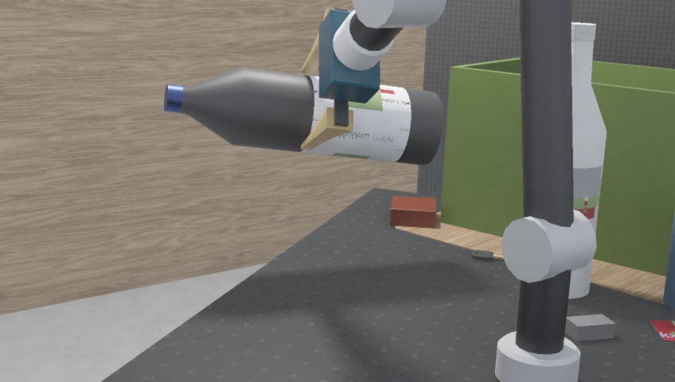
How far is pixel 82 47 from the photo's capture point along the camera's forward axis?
328.7 centimetres

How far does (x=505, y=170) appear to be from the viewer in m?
1.231

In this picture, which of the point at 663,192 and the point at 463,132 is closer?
the point at 663,192

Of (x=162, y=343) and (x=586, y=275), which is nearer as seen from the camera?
(x=162, y=343)

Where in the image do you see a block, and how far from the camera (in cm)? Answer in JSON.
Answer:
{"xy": [590, 327], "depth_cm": 92.1}

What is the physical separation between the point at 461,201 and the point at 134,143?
2.407 m

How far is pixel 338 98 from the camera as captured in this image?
91.2 centimetres

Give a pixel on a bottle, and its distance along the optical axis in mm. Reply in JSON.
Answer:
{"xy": [297, 112], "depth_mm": 1011}

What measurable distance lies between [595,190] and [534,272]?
273mm

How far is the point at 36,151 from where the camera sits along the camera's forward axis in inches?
128.79

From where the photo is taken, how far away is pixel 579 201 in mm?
1009

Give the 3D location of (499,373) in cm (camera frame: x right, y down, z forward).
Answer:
(14.3, 16.2, 81.9)

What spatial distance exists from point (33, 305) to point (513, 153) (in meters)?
2.599

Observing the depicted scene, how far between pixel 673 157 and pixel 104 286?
9.205ft

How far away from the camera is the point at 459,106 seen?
4.125 ft

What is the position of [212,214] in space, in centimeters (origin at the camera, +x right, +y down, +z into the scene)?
(-51.0, 9.5, 376.5)

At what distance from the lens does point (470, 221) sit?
1.278 m

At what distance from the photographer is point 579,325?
36.26 inches

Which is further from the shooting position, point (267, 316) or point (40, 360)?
point (40, 360)
